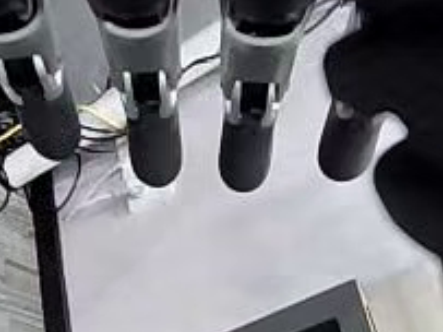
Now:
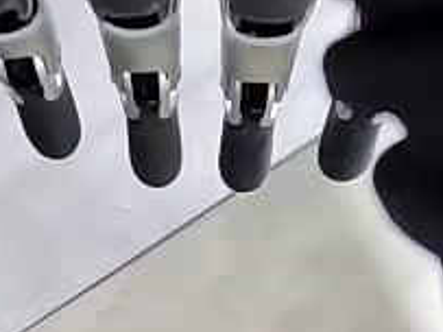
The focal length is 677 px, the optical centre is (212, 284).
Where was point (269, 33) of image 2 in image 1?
on the gripper
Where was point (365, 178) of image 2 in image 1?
on the gripper
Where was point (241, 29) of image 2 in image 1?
on the gripper
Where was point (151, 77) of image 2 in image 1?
on the gripper
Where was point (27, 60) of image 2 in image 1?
on the gripper
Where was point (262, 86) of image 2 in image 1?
on the gripper
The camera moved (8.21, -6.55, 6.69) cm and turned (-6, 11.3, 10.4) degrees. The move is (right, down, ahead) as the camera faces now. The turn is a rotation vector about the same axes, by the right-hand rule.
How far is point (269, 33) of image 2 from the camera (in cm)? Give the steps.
In image 1: it moves with the camera, so can't triangulate
Estimated depth ≈ 12.2 cm
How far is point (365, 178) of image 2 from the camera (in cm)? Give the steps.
In image 1: it moves with the camera, so can't triangulate
Estimated depth ≈ 24.8 cm
